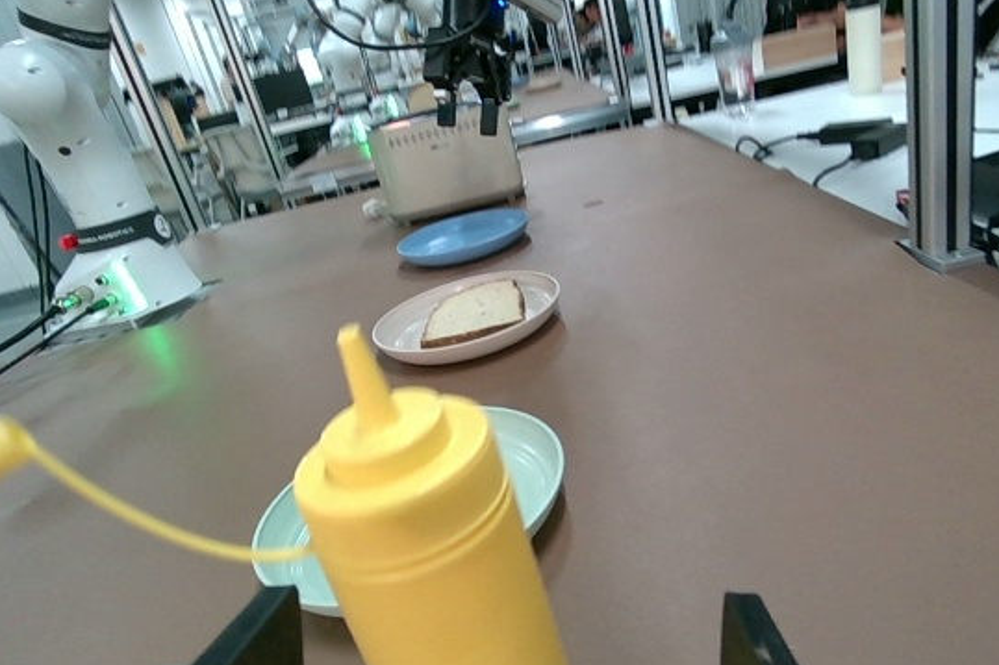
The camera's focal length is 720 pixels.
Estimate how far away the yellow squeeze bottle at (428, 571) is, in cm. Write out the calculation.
True span ≈ 5.8 cm
Edge pixels: (340, 603), (527, 537)
Apparent span = √((527 − 340)² + (603 − 537)²) = 198 px
Depth = focal length × true span ÷ apparent span = 720 × 5.8 ÷ 198 = 21.1 cm
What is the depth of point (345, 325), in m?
0.855
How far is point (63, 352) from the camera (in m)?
1.008
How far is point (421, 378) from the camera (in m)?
0.670
